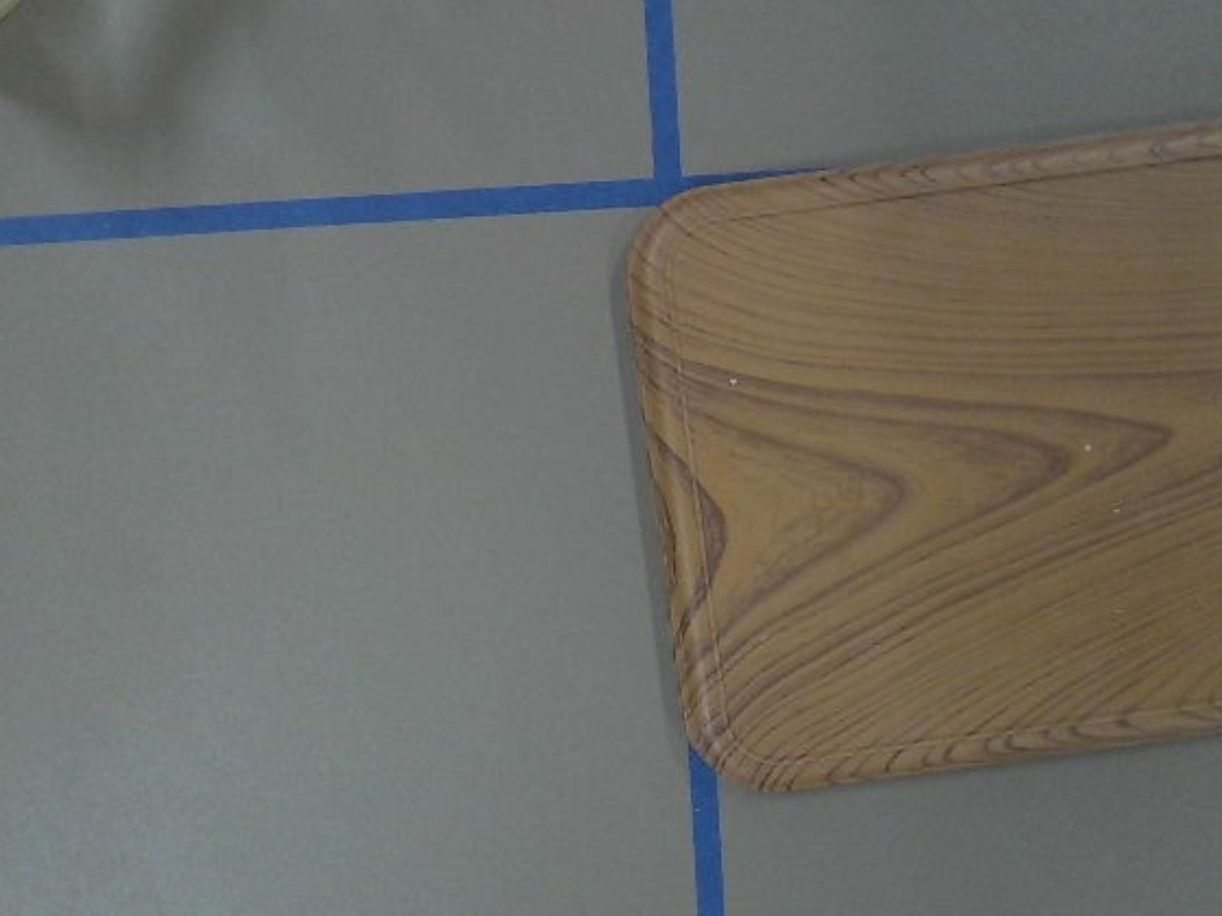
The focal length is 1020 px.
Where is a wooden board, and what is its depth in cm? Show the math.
Pixel: (954, 394)
Opposite edges: (942, 160), (1016, 757)
Apparent size = √((1016 − 942)² + (757 − 160)²) = 602 px
True size ≈ 21.2 cm
Distance from the camera = focal length × true size / apparent size = 1020 × 21.2 / 602 = 35.9 cm
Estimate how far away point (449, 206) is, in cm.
36.8
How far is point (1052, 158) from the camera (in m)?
0.36
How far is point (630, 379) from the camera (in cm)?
36.8
